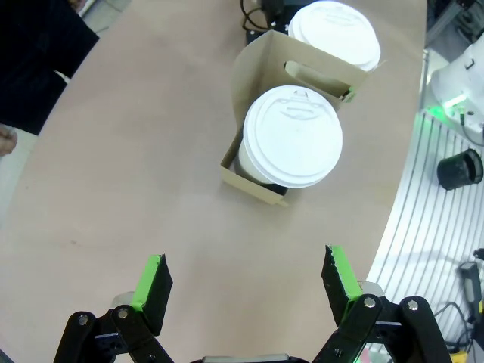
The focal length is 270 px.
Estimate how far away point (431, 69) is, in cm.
60.7
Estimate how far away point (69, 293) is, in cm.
35.3
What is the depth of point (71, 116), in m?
0.41
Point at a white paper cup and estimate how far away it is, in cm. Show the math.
Location: (291, 145)
Opposite edges: (244, 127), (341, 146)
Apparent size = sqrt((341 - 244)**2 + (146 - 127)**2) = 99 px
Physical size ~ 8.7 cm
Depth = focal length * physical size / apparent size = 270 * 8.7 / 99 = 23.7 cm
